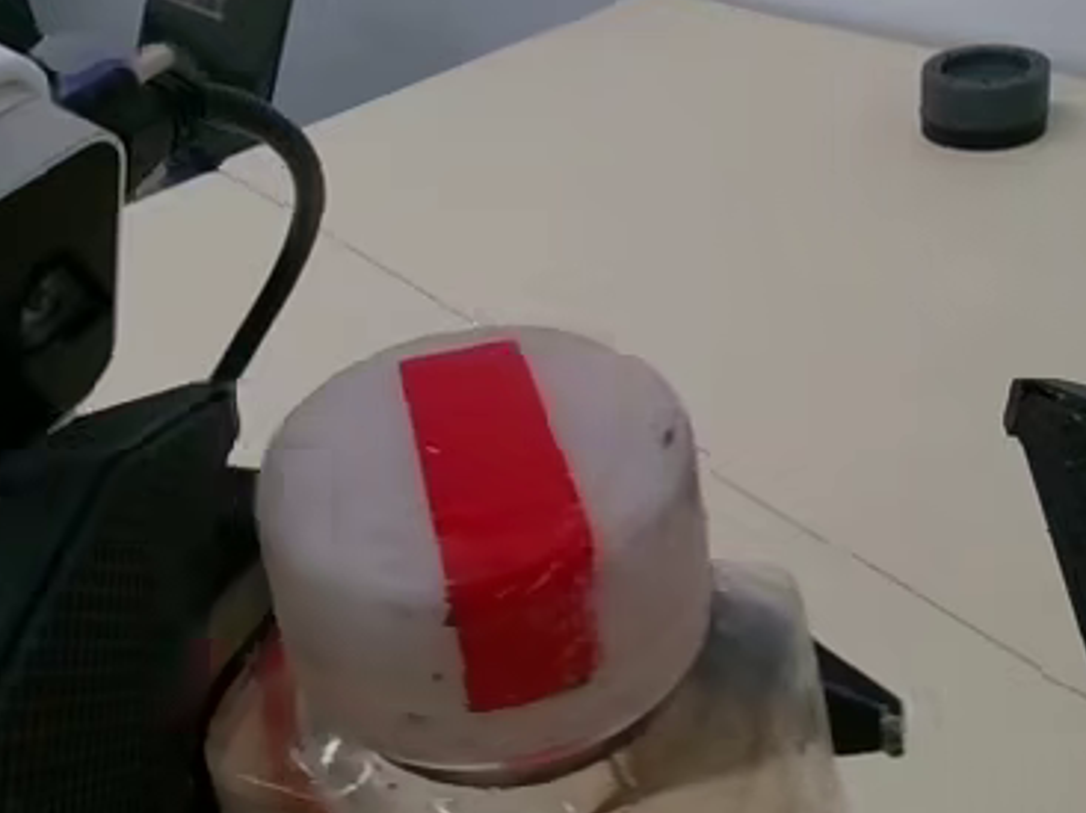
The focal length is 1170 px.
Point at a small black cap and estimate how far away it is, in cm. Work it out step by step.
Location: (983, 93)
Opposite edges: (921, 97), (1049, 97)
Apparent size = 1049 - 921 = 128 px
Actual size ~ 6.3 cm
Depth = focal length * actual size / apparent size = 1170 * 6.3 / 128 = 57.6 cm
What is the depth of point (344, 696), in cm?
9.0
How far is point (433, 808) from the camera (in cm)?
9.1
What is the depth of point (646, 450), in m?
0.090
